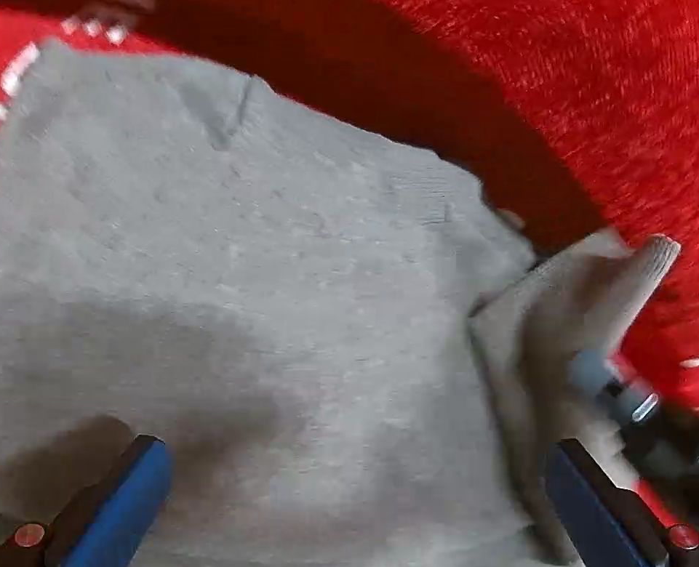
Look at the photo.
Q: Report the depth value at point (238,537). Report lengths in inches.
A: 6.1 in
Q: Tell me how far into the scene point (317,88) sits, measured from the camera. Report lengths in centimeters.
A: 23.4 cm
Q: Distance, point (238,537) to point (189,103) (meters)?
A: 0.193 m
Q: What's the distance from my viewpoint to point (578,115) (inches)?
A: 7.9 in
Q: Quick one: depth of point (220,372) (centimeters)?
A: 16.5 cm
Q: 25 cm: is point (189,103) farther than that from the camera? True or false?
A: False
